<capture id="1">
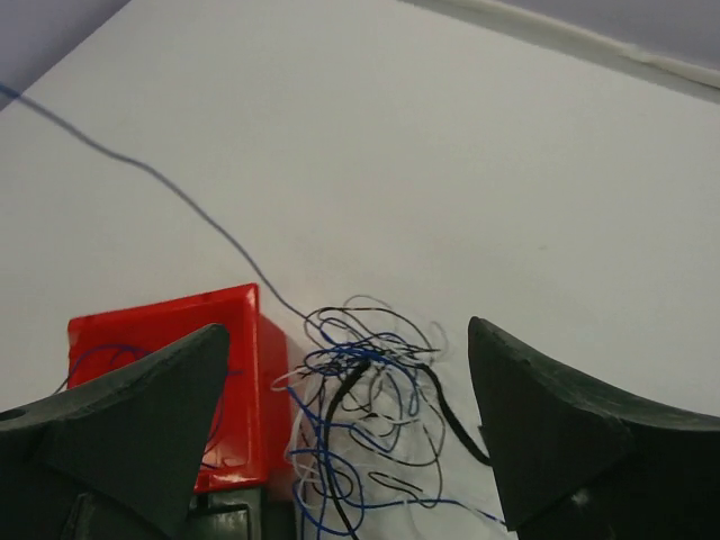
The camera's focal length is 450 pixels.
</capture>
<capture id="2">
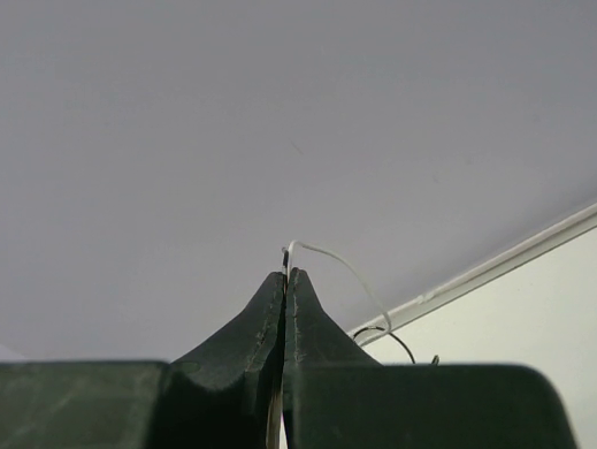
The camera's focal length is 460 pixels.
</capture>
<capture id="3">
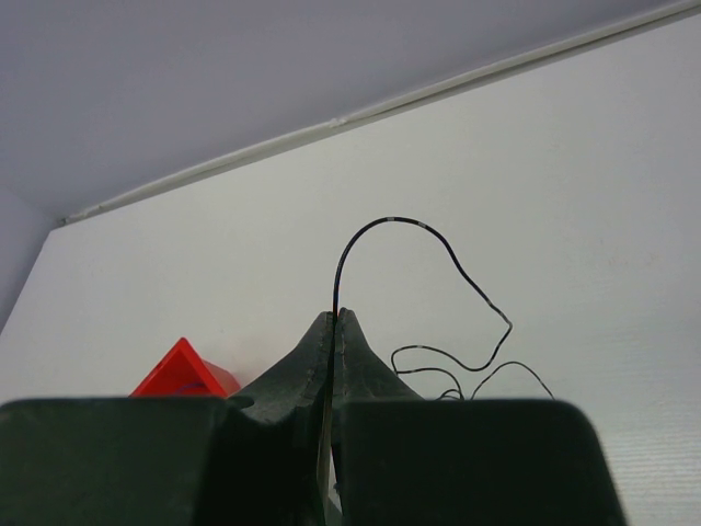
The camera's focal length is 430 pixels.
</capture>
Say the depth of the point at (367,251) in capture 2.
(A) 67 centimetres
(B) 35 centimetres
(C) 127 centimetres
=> A
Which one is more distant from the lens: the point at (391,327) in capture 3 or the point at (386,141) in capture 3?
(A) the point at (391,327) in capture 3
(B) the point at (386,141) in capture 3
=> B
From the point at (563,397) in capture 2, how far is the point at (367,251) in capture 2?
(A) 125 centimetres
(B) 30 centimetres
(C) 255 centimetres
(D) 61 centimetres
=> B
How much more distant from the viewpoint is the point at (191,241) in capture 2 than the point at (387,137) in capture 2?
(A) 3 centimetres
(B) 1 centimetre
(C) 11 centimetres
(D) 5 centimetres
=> C
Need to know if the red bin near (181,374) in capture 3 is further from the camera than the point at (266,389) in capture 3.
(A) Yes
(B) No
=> A
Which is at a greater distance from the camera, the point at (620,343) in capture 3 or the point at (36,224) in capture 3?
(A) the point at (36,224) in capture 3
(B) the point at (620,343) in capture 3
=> A
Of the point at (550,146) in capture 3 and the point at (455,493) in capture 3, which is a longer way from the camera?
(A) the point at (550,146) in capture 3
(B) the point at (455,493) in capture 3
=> A
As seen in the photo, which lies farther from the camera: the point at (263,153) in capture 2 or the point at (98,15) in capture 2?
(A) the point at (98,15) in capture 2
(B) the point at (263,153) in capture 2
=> B
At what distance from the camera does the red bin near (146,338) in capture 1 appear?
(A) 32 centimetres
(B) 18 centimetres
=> A
